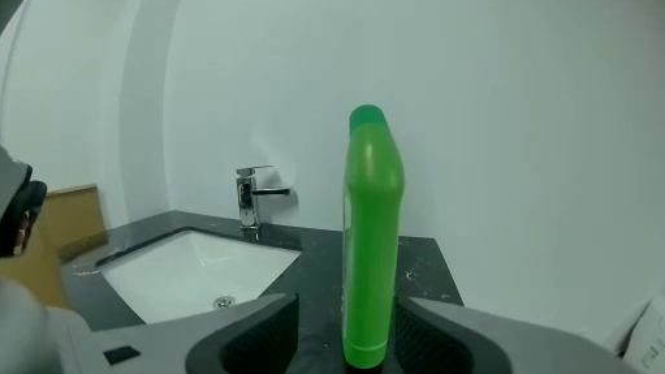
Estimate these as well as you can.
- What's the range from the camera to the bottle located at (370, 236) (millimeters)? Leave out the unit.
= 118
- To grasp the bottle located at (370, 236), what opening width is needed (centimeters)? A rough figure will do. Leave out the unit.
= 4
